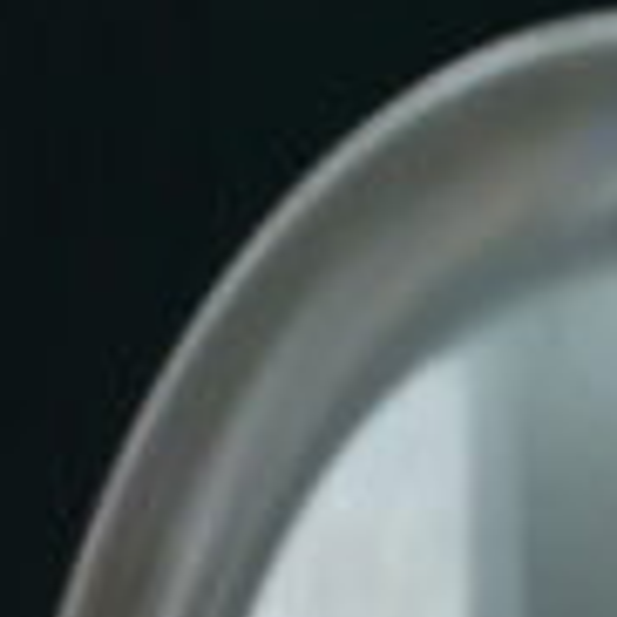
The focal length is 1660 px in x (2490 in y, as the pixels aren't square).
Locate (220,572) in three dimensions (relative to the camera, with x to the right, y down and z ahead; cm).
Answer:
(-1.1, 2.3, 21.7)

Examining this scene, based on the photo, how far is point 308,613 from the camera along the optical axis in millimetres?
217

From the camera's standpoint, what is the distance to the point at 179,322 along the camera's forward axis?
0.223m

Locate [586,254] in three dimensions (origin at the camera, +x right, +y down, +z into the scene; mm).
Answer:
(36, -5, 216)

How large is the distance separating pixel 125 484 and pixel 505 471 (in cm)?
4.9

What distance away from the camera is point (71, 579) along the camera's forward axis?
221 millimetres

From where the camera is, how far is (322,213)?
0.214 metres

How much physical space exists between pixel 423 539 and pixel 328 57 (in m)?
0.044

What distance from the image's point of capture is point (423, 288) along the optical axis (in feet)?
0.711

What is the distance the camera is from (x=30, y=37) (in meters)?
0.228

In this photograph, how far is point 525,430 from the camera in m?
0.216

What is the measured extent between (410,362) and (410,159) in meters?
0.018

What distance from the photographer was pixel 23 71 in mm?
227

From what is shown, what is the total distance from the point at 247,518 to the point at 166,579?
0.011 metres

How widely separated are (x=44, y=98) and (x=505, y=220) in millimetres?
62

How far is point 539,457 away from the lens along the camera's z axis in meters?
0.215

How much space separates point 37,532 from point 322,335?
0.041 m

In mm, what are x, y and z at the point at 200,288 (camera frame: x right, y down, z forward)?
(-14, -2, 223)
